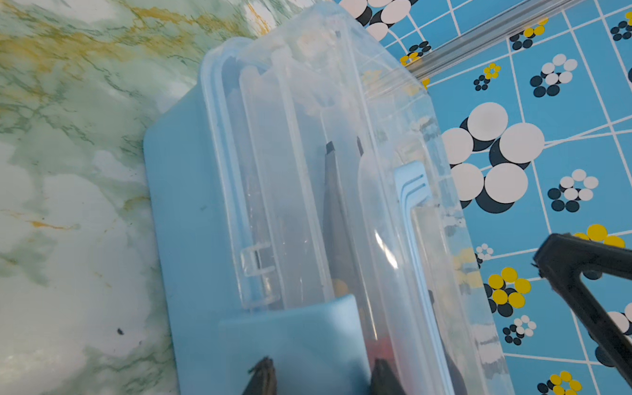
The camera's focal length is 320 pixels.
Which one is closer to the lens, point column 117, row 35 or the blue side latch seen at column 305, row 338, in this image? Of the two, point column 117, row 35 and the blue side latch seen at column 305, row 338, the one nearest the camera is the blue side latch seen at column 305, row 338.
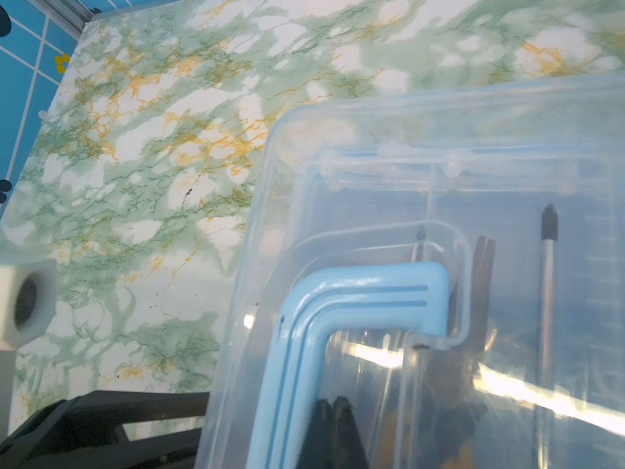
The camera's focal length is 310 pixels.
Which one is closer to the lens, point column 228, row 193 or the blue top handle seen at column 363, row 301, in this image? Of the two, point column 228, row 193 and the blue top handle seen at column 363, row 301, the one nearest the camera is the blue top handle seen at column 363, row 301.
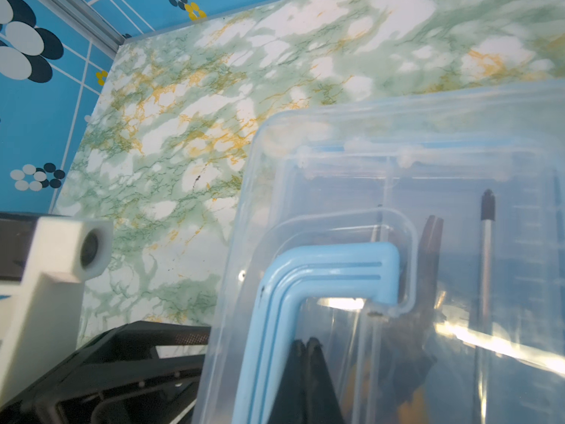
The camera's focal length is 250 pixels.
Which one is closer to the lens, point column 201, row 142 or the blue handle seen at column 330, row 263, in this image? Of the two, point column 201, row 142 and the blue handle seen at column 330, row 263, the one nearest the camera is the blue handle seen at column 330, row 263.
